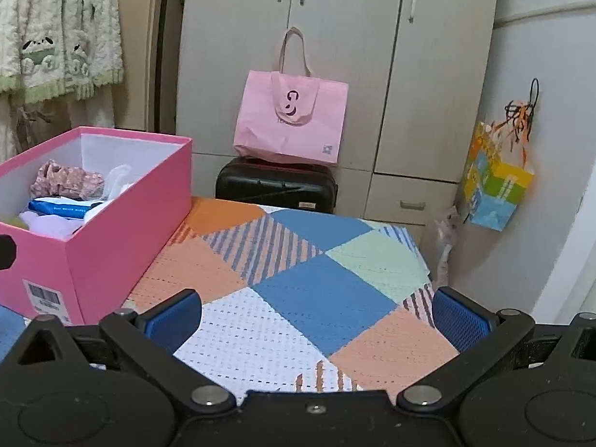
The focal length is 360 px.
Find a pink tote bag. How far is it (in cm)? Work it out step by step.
Position in the image: (290, 118)
Edges: (245, 87), (346, 105)
Span in the image = √((346 − 245)² + (105 − 87)²) = 103 px
Real span ≈ 31.6 cm
Depth = focal length × real span ÷ span in the image = 360 × 31.6 ÷ 103 = 110.4 cm
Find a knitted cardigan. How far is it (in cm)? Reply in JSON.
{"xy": [51, 35], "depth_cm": 76.2}
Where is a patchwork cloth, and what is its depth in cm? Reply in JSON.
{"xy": [314, 301], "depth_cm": 37.8}
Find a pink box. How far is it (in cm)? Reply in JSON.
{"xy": [91, 271], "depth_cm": 25.6}
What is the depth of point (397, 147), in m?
1.230
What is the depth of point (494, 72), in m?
1.102
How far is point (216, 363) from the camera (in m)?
0.280
